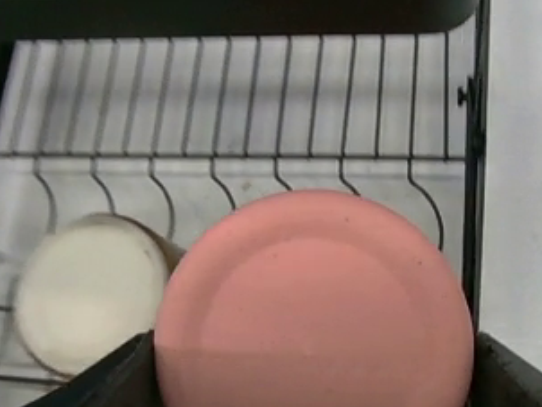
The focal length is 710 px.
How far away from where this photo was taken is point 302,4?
14.3 cm

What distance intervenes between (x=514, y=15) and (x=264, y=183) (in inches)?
6.74

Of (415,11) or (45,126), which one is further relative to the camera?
(45,126)

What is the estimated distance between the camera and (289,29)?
15.0 cm

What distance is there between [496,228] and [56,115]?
0.890 ft

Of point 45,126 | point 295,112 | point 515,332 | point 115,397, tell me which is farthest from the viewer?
point 45,126

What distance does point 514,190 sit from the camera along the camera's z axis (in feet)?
1.201

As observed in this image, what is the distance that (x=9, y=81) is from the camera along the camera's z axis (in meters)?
0.442

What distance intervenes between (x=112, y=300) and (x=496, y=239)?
0.649 ft

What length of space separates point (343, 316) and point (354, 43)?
0.310m

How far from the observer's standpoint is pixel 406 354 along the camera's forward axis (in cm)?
12.5

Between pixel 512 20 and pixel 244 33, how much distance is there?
29.1 centimetres

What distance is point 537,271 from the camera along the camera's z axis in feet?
1.145

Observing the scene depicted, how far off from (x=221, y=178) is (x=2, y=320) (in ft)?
0.454

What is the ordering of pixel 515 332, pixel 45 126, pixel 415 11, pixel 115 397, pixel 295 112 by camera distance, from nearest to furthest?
pixel 115 397, pixel 415 11, pixel 515 332, pixel 295 112, pixel 45 126

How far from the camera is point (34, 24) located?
0.535ft

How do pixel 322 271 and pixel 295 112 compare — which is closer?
pixel 322 271

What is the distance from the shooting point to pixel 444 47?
15.79 inches

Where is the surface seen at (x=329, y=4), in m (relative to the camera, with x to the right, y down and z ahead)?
(0.012, -0.039, 0.142)

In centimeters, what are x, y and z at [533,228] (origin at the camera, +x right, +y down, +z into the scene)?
(13.6, 1.3, 35.7)

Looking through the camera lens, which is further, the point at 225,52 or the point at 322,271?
the point at 225,52

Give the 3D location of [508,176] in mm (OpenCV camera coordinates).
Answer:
(126, -14, 369)

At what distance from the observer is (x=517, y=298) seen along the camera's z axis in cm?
34.7
